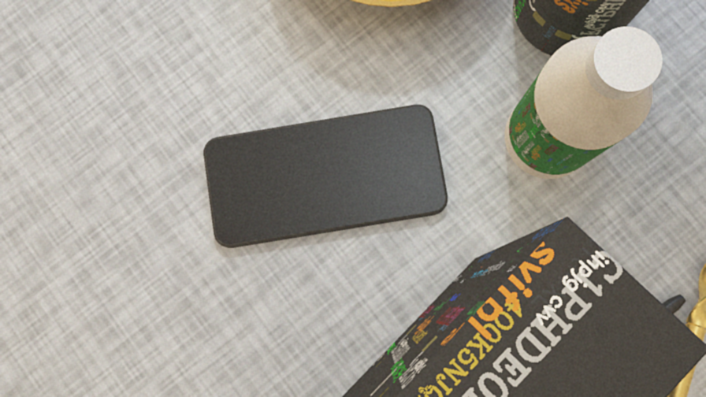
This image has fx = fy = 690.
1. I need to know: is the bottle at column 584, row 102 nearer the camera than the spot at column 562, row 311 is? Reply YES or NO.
NO
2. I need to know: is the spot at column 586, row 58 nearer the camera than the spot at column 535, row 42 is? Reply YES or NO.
YES
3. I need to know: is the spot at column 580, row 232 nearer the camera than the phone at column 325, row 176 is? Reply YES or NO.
YES
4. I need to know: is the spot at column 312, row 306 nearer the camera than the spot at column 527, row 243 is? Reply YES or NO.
NO
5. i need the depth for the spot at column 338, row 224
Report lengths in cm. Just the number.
44.0
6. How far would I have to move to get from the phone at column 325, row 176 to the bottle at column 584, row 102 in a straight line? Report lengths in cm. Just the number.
17.4
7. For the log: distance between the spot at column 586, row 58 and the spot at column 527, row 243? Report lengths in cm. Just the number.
11.7
